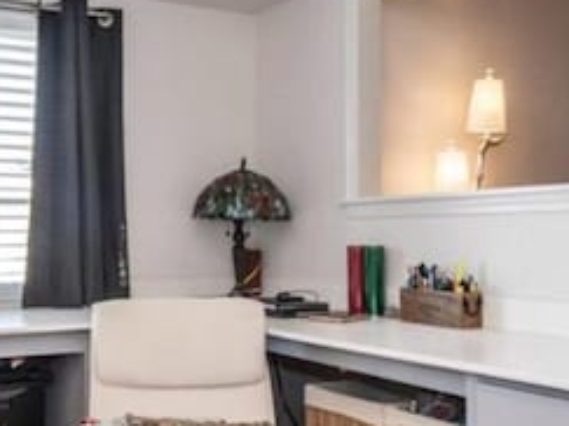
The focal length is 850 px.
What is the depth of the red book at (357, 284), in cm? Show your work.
Opposite edges: (356, 244), (356, 315)
Actual size ≈ 25.7 cm
Size in the image = 315 - 244 = 71 px
Depth = focal length · actual size / size in the image = 850 · 25.7 / 71 = 307.7 cm
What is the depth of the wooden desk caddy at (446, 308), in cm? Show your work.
Opposite edges: (399, 305), (483, 311)
Actual size ≈ 26.8 cm
Size in the image = √((483 - 399)² + (311 - 305)²) = 84 px
Depth = focal length · actual size / size in the image = 850 · 26.8 / 84 = 271.2 cm
